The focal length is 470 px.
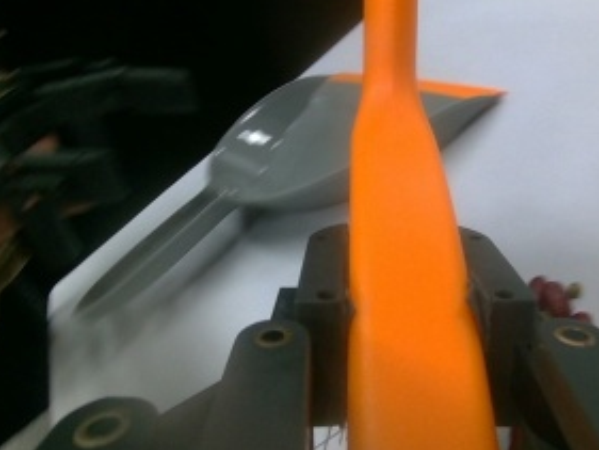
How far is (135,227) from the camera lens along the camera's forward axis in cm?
42.1

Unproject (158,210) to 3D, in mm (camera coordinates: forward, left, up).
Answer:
(417, 120, 13)

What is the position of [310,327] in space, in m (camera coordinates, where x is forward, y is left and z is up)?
(0.075, -0.002, -0.016)

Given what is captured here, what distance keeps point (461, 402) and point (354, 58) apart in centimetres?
38.5

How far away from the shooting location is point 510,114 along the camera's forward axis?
0.766 feet

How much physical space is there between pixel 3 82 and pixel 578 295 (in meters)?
0.303

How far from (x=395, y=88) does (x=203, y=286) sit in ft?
0.715

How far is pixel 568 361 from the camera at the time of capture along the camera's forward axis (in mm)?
59

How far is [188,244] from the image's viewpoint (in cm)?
27.6

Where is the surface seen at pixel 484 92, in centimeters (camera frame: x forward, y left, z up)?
(25.5, -10.6, 7.5)

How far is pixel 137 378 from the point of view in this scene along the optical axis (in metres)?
0.265

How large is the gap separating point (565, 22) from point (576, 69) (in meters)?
0.054

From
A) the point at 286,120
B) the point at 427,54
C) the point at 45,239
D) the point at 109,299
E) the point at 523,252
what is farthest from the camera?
the point at 286,120

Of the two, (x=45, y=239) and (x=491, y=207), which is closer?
(x=491, y=207)

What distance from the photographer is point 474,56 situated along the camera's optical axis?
0.967 ft

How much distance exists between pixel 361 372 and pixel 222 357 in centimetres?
17.7

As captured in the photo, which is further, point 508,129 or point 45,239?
point 45,239

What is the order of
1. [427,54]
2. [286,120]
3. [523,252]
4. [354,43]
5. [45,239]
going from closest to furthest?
1. [523,252]
2. [45,239]
3. [427,54]
4. [286,120]
5. [354,43]

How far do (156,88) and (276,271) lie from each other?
0.408 feet

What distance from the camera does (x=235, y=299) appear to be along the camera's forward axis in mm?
262

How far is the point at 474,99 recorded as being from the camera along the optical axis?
0.781ft

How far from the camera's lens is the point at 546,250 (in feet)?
0.545

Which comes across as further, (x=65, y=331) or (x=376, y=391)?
(x=65, y=331)
